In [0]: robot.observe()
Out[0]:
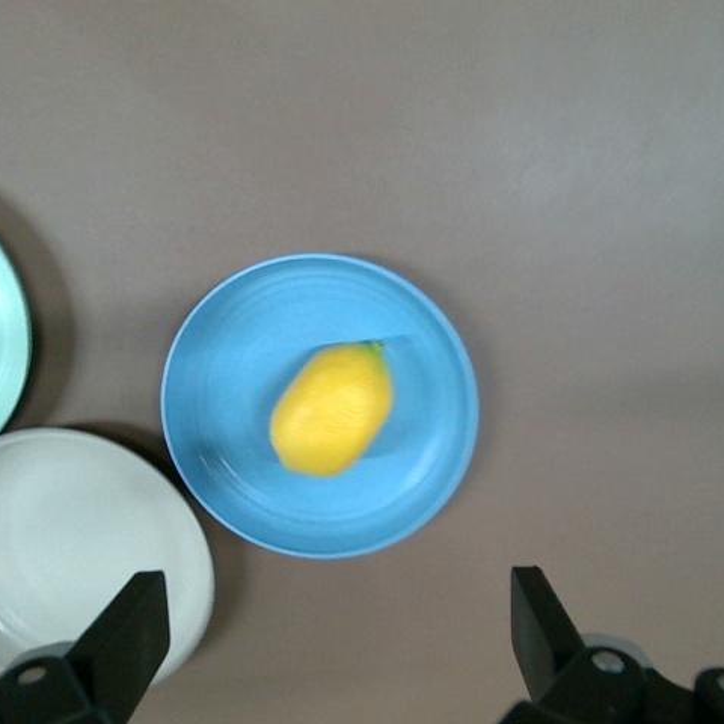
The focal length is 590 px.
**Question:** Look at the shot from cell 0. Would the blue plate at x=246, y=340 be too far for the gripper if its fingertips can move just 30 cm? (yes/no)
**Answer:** no

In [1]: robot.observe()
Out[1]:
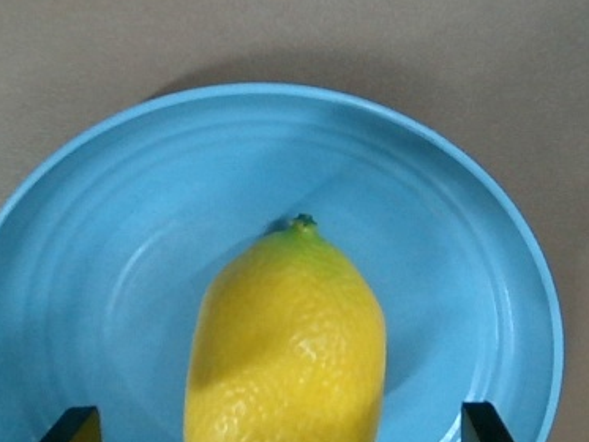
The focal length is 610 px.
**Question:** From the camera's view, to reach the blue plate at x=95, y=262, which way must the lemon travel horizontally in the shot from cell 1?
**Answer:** left

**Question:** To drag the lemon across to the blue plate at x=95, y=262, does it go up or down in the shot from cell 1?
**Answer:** up

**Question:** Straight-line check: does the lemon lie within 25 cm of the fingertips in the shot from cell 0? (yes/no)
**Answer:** yes

